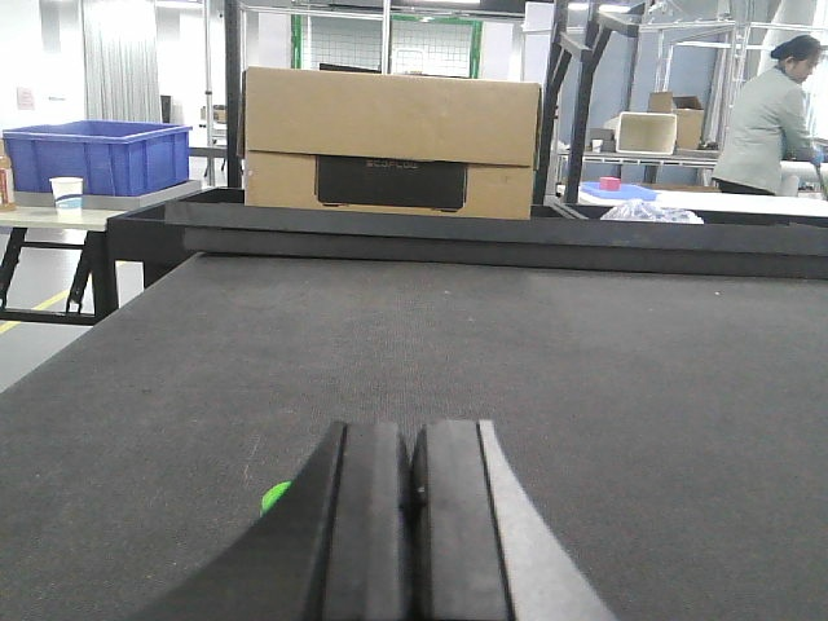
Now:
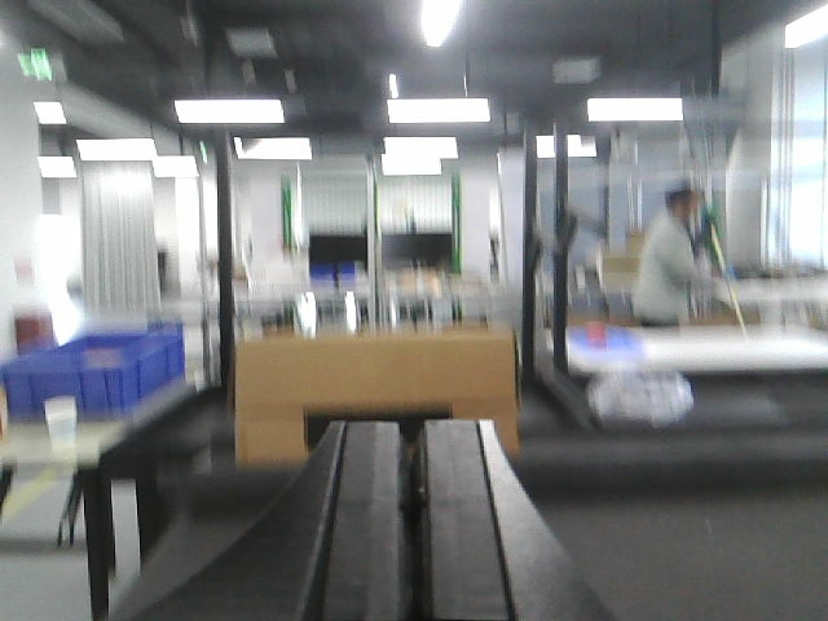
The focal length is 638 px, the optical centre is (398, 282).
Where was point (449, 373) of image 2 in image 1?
[468, 127]
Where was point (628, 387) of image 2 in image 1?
[637, 212]
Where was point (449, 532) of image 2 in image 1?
on the gripper
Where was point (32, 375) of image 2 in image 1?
[36, 141]
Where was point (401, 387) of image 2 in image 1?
[417, 138]
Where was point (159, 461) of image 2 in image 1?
[166, 230]
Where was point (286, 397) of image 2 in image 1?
[297, 139]
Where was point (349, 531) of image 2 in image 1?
on the gripper
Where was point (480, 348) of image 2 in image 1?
[502, 103]
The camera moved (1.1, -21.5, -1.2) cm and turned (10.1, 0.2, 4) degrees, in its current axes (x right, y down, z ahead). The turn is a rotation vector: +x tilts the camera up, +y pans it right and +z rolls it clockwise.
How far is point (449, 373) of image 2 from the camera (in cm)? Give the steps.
Same point in image 1: (468, 127)
Lens distortion: small
With the camera's turn undone = (468, 127) rotated by (-10.1, -0.2, -4) degrees = (457, 238)
Shift in y = 238 − 373 = -135 px
Pixels from centre = 238 − 282 = -44 px
Depth = (focal length × move down − pixels from centre × move ahead) / shift = (638 × (-21.5) − (-44) × (-1.2)) / (-135) = (-13717 − 52.8) / (-135) = -13769.8 / (-135) = 102.0 cm
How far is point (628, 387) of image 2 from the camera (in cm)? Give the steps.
Same point in image 1: (637, 212)
Lens distortion: small
With the camera's turn undone = (637, 212) rotated by (-10.1, -0.2, -4) degrees = (632, 308)
Shift in y = 308 − 387 = -79 px
Pixels from centre = 308 − 282 = 26 px
Depth = (focal length × move down − pixels from centre × move ahead) / shift = (638 × (-21.5) − 26 × (-1.2)) / (-79) = (-13717 − (-31.2)) / (-79) = -13685.8 / (-79) = 173.2 cm
